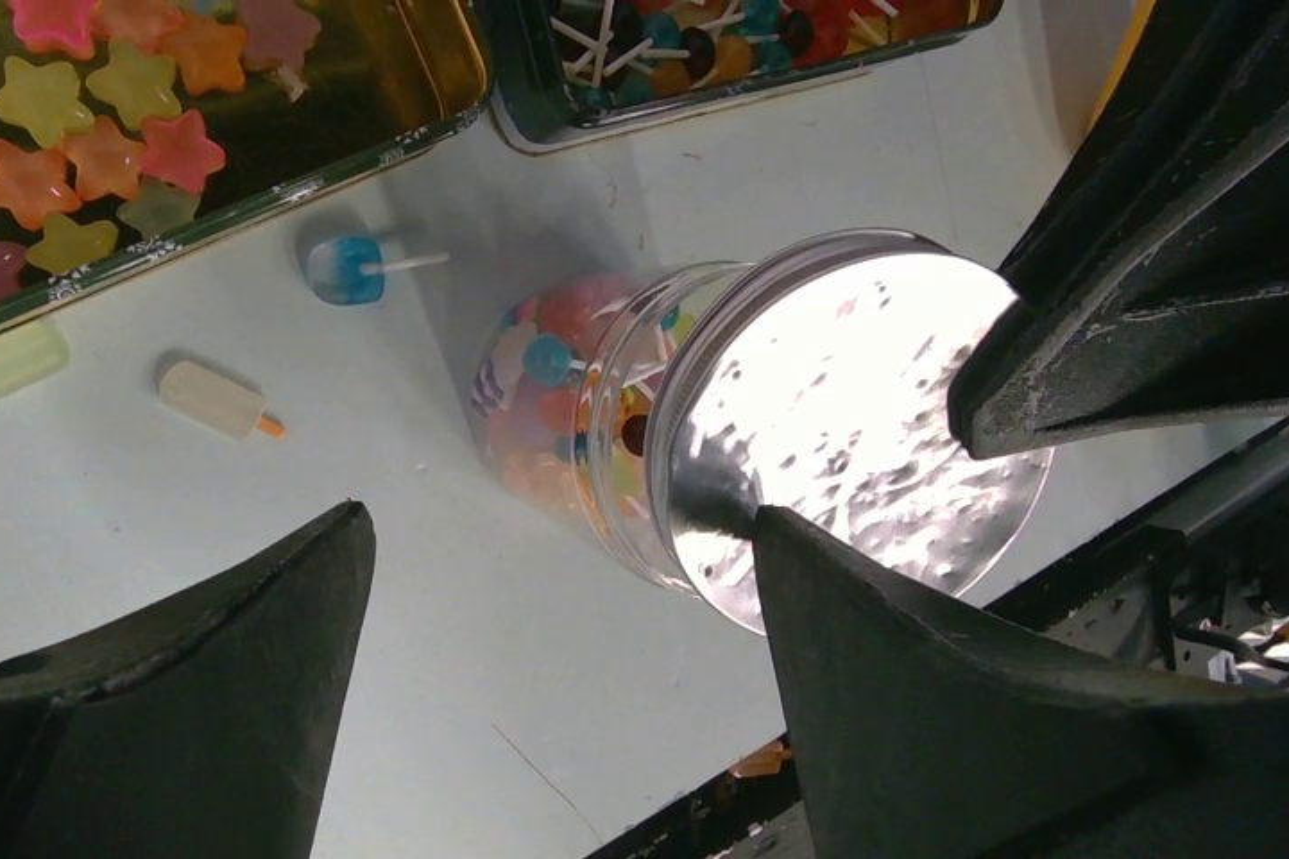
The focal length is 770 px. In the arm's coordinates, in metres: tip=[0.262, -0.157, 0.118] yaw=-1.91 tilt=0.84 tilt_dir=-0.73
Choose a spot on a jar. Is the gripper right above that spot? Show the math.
Jar: pixel (575, 410)
Where the gripper would land: (424, 447)
Gap right in the image ~ 0.022 m
Gap up in the image ~ 0.017 m
Image right, in the arm's axes = (cos(yaw), sin(yaw)) = (cos(-1.91), sin(-1.91)) = (-0.333, -0.943)
Image up, in the arm's axes = (-sin(yaw), cos(yaw)) = (0.943, -0.333)
Move = gap right * image right + gap up * image up = 0.022 * (-0.333, -0.943) + 0.017 * (0.943, -0.333) = (0.009, -0.026) m
Target = tip + move = (0.262, -0.157) + (0.009, -0.026) = (0.271, -0.183) m
Distance to move = sqrt(0.009**2 + (-0.026)**2) = 0.028 m
Lined up (within 0.02 m)? 0.028 >= 0.02, so no
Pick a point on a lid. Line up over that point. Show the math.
Lid: pixel (862, 430)
Where the gripper would land: (424, 447)
Gap right in the image ~ 0.052 m
Gap up in the image ~ 0.018 m
Image right, in the arm's axes = (cos(yaw), sin(yaw)) = (cos(-1.91), sin(-1.91)) = (-0.333, -0.943)
Image up, in the arm's axes = (-sin(yaw), cos(yaw)) = (0.943, -0.333)
Move = gap right * image right + gap up * image up = 0.052 * (-0.333, -0.943) + 0.018 * (0.943, -0.333) = (0.000, -0.055) m
Target = tip + move = (0.262, -0.157) + (0.000, -0.055) = (0.262, -0.212) m
Distance to move = sqrt(0.000**2 + (-0.055)**2) = 0.055 m
Lined up already (within 0.02 m)? 0.055 >= 0.02, so no
